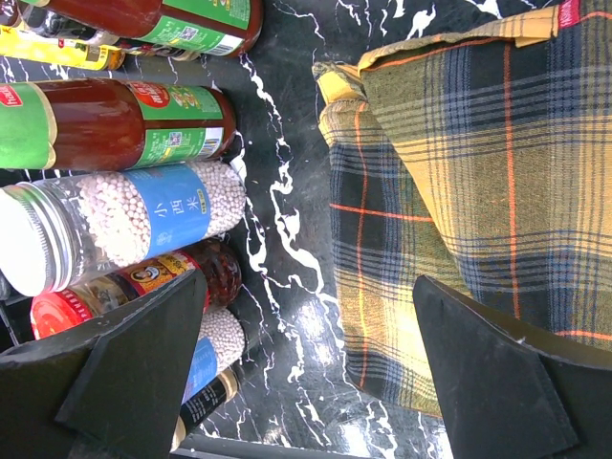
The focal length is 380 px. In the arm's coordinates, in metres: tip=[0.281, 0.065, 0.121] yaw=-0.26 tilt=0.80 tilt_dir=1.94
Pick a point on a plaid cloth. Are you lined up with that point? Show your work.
Plaid cloth: pixel (472, 155)
Going straight down, the gripper lands at: (379, 236)
Gap right in the picture ~ 0.049 m
Gap up in the picture ~ 0.047 m
Picture right, in the arm's axes = (cos(yaw), sin(yaw)) = (cos(-0.26), sin(-0.26)) = (0.966, -0.257)
Picture up, in the arm's axes = (-sin(yaw), cos(yaw)) = (0.257, 0.966)
Move = gap right * picture right + gap up * picture up = 0.049 * (0.966, -0.257) + 0.047 * (0.257, 0.966) = (0.059, 0.033) m
New position = tip + move = (0.281, 0.065) + (0.059, 0.033) = (0.340, 0.098) m
Distance to move = sqrt(0.059**2 + 0.033**2) = 0.068 m
Lined up (within 0.02 m)? 0.068 >= 0.02, so no
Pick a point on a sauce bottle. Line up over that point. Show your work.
Sauce bottle: pixel (105, 124)
Going straight down, the gripper lands at: (379, 236)
Gap right in the picture ~ -0.124 m
Gap up in the picture ~ 0.063 m
Picture right, in the arm's axes = (cos(yaw), sin(yaw)) = (cos(-0.26), sin(-0.26)) = (0.966, -0.257)
Picture up, in the arm's axes = (-sin(yaw), cos(yaw)) = (0.257, 0.966)
Move = gap right * picture right + gap up * picture up = -0.124 * (0.966, -0.257) + 0.063 * (0.257, 0.966) = (-0.104, 0.093) m
New position = tip + move = (0.281, 0.065) + (-0.104, 0.093) = (0.177, 0.158) m
Distance to move = sqrt((-0.104)**2 + 0.093**2) = 0.140 m
Lined up already (within 0.02 m)? 0.140 >= 0.02, so no
